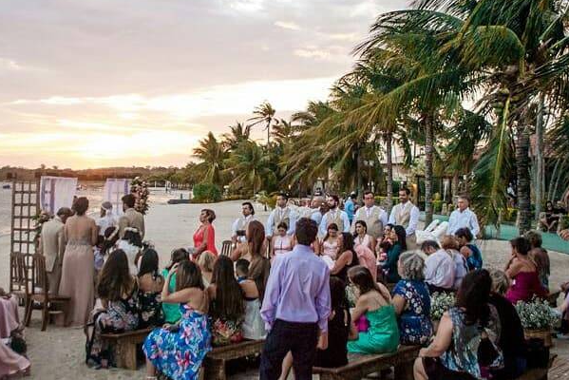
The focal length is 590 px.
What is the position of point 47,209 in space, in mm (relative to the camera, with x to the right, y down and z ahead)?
(-4606, 378, 11240)

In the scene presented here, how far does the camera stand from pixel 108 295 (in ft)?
20.1

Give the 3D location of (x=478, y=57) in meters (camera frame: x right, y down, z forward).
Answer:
(3.50, -2.40, 10.84)

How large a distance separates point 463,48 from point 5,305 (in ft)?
29.3

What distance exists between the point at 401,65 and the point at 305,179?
2407 centimetres

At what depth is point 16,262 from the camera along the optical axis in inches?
347

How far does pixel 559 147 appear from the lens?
13875mm

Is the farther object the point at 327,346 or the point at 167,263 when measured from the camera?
the point at 167,263

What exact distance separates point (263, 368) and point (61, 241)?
16.4ft

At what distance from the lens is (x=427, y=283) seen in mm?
7449

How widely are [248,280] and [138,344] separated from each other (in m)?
1.39

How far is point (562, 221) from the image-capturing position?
1943 cm

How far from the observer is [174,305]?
601 centimetres

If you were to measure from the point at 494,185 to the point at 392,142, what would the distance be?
16560 mm

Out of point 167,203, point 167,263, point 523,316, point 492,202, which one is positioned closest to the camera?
point 523,316

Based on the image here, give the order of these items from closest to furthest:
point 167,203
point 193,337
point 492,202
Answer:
1. point 193,337
2. point 492,202
3. point 167,203

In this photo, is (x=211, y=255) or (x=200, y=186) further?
(x=200, y=186)

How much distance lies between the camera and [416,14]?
1323 cm

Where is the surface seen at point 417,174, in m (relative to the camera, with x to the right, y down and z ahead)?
(9.20, -1.09, 41.45)

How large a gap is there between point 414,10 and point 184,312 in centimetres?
996

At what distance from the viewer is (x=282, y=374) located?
18.1ft

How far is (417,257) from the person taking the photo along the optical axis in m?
6.03
